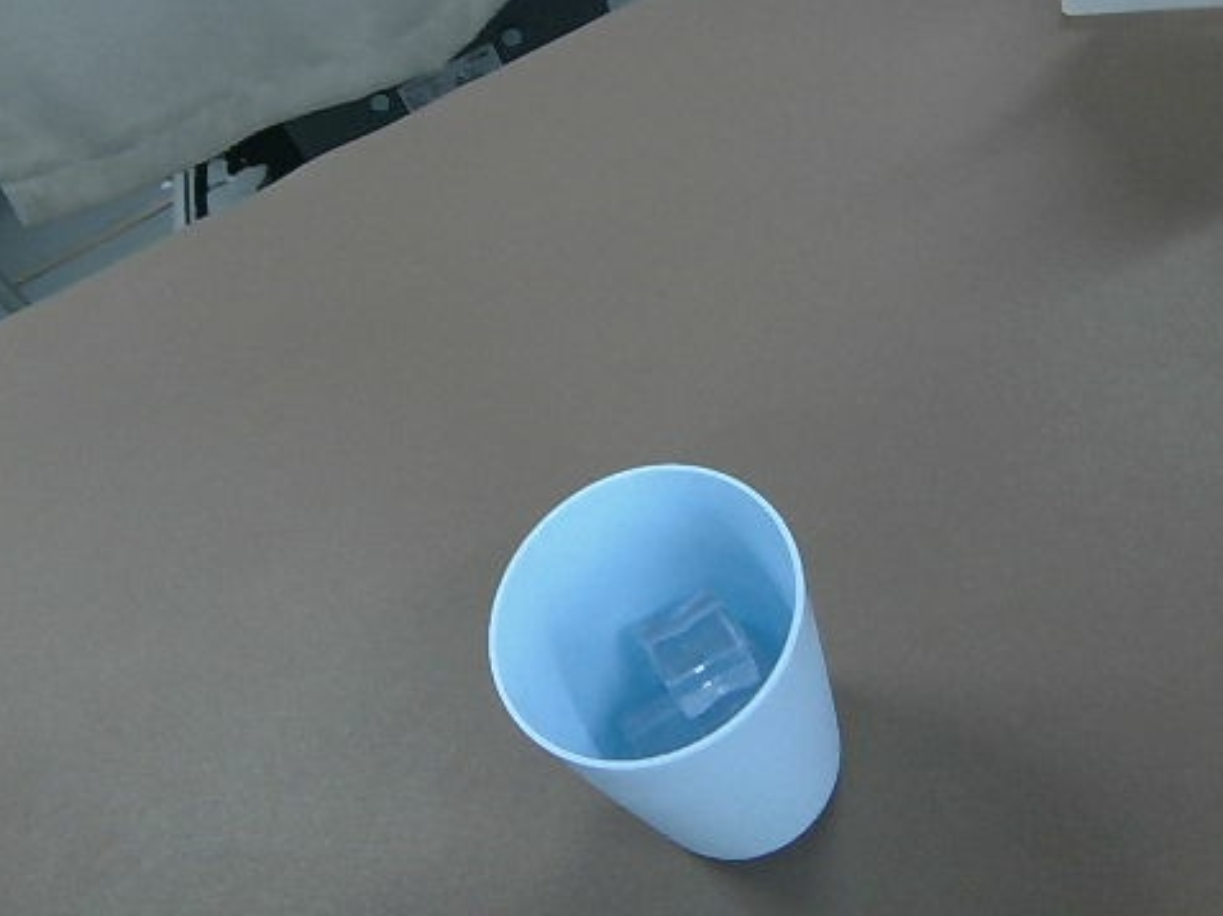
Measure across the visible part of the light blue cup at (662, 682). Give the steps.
True span ~ 9.4 cm
Endpoints: (611, 477), (705, 852)
Span in the image = sqrt((705 - 611)**2 + (852 - 477)**2) = 387 px
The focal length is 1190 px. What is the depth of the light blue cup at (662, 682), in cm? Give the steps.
Depth = focal length * true span / span in the image = 1190 * 9.4 / 387 = 28.9 cm
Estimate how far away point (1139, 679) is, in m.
0.30
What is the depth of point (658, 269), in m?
0.47
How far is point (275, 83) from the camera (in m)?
1.21
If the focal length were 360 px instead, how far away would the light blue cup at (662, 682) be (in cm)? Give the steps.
Depth = focal length * true span / span in the image = 360 * 9.4 / 387 = 8.7 cm
